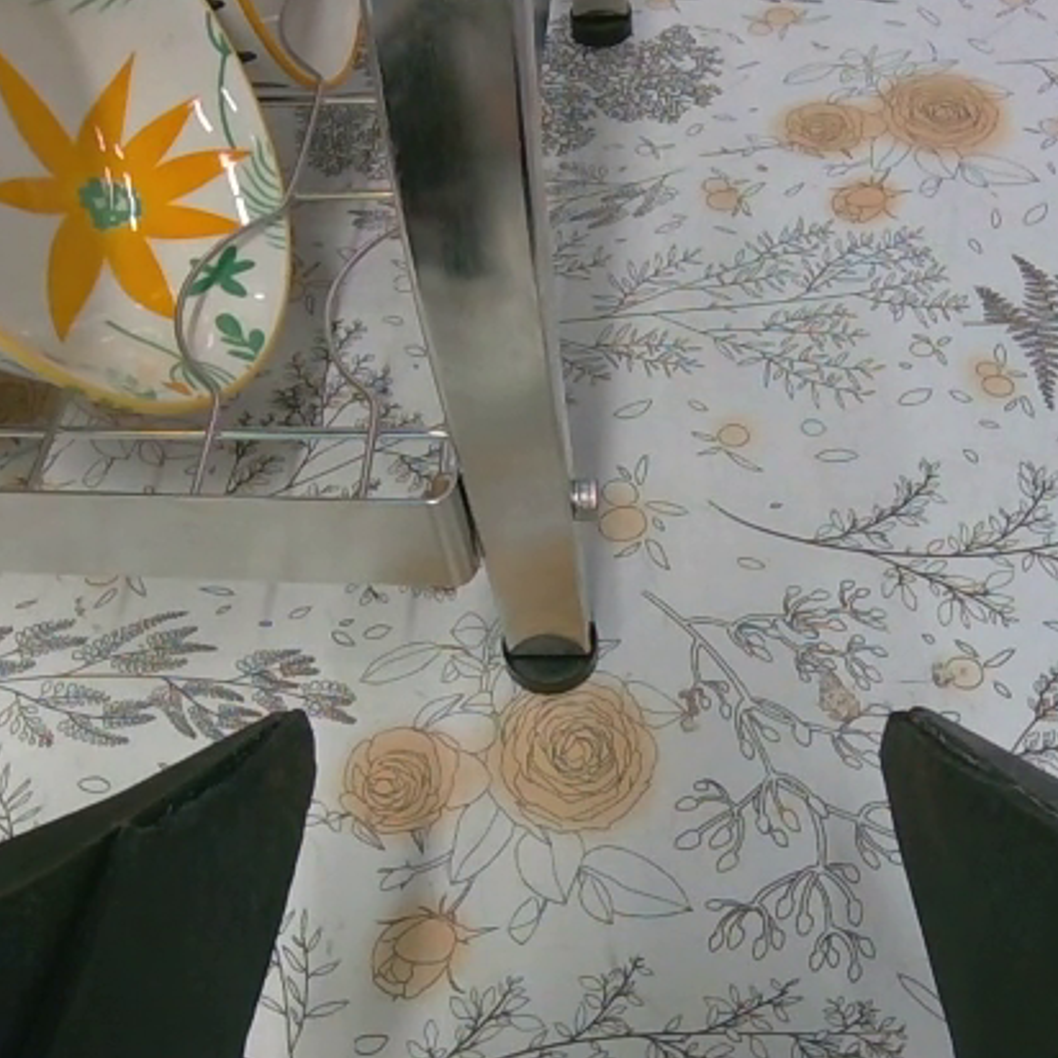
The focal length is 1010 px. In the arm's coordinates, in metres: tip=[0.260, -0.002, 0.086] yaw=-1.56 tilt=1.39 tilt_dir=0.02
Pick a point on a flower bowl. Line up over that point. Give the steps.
Flower bowl: pixel (37, 150)
Where the gripper would land: (616, 882)
Error right in the image ≈ -0.140 m
Error up in the image ≈ 0.162 m
Image right, in the arm's axes = (cos(yaw), sin(yaw)) = (cos(-1.56), sin(-1.56)) = (0.011, -1.000)
Image up, in the arm's axes = (-sin(yaw), cos(yaw)) = (1.000, 0.011)
Move = error right × image right + error up × image up = -0.140 × (0.011, -1.000) + 0.162 × (1.000, 0.011) = (0.160, 0.142) m
Target = tip + move = (0.260, -0.002) + (0.160, 0.142) = (0.420, 0.140) m
Distance to move = √(0.160² + 0.142²) = 0.214 m
Lined up to begin with (within 0.02 m)? 0.214 ≥ 0.02, so no
